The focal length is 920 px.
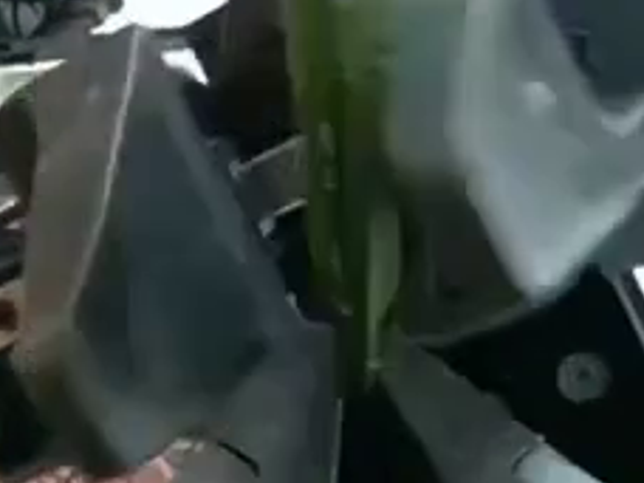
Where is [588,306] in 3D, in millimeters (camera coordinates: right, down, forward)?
(45, 11, 160)

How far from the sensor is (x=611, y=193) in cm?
11.6

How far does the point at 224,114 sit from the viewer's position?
145 mm

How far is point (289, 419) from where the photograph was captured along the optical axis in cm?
7.9

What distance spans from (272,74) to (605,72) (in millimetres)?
51

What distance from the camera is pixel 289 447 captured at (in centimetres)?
7.3

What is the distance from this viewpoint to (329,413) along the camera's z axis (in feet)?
0.266

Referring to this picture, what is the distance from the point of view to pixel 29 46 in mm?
1957

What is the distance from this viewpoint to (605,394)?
0.161m

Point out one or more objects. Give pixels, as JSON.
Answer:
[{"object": "green stem", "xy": [348, 12]}]

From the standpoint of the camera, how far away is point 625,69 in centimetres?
11.8

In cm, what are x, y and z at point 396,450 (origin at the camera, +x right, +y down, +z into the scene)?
(0.6, 1.8, 8.1)
